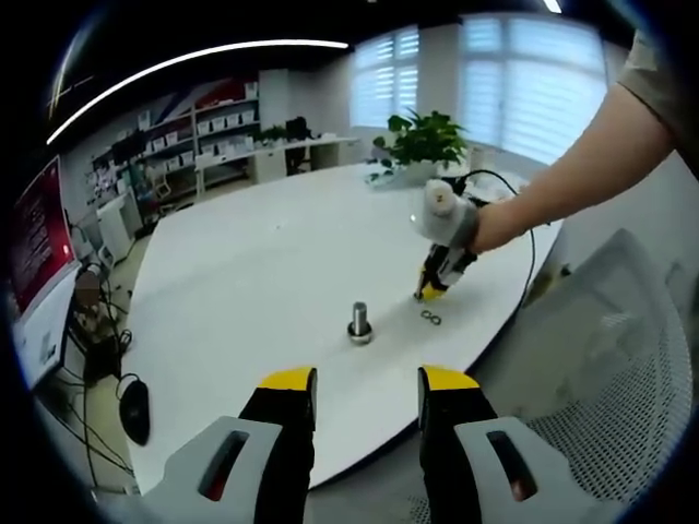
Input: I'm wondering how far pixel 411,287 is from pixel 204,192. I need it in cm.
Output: ~462.5 centimeters
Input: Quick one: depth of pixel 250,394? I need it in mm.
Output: ~252 millimeters
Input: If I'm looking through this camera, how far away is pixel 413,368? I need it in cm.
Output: ~29.7 centimeters
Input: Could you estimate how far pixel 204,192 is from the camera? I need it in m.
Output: ~3.499 meters
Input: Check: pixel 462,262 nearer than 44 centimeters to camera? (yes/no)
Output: yes
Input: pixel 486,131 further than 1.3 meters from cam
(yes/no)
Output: yes
